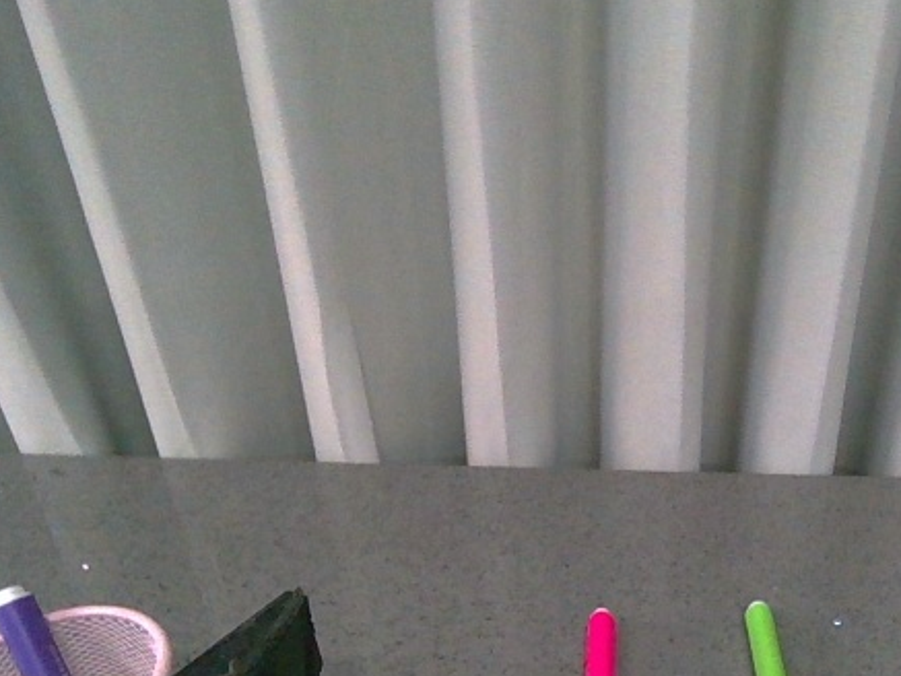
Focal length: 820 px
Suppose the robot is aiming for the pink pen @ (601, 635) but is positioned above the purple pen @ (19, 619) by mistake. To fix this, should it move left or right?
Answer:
right
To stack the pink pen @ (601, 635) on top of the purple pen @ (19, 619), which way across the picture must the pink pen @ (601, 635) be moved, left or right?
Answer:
left
